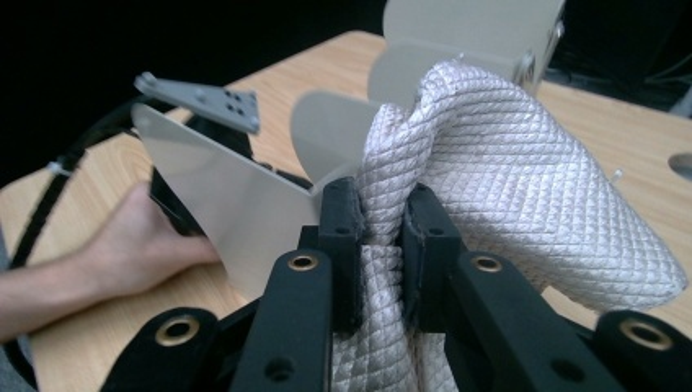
whether point [407, 80] is farther from the viewer than point [341, 351]
(A) No
(B) Yes

(B)

I need to know: is point [227, 304] over 21 inches from the camera?
(A) No
(B) Yes

(A)

Give the depth of point [196, 236] relative to the camera.
(A) 4.5 inches
(B) 10.4 inches
(C) 2.9 inches
(D) 6.8 inches

(B)

Tell which is farther away: point [655, 229] or point [469, 275].
(A) point [655, 229]
(B) point [469, 275]

(A)

Work out how far point [196, 236] is from point [227, 304].
(A) 3.9 inches
(B) 2.3 inches

(B)

Can you tell how far point [87, 281] is from the camera?
(A) 5.4 inches
(B) 10.0 inches

(B)

